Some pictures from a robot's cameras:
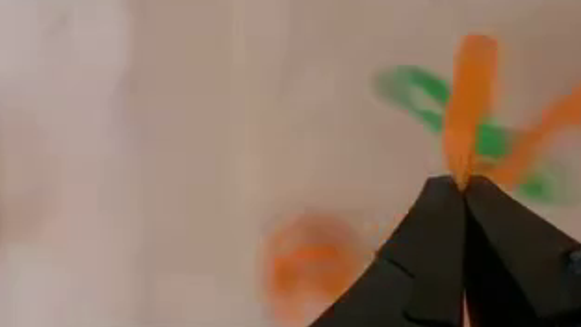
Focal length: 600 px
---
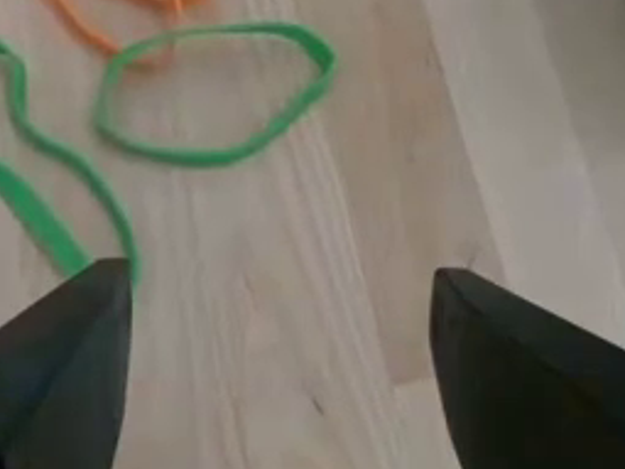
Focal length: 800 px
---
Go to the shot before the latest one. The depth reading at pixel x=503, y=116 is 18.5 cm.
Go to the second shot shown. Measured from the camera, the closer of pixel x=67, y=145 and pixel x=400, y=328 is pixel x=67, y=145.
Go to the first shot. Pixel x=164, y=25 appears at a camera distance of 24.3 cm.
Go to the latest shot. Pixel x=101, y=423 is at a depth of 8.8 cm.
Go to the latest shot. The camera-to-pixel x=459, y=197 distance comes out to 25.0 cm.
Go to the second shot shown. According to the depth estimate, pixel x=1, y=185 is 18.8 cm from the camera.
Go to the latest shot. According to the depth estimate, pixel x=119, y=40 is 21.1 cm from the camera.
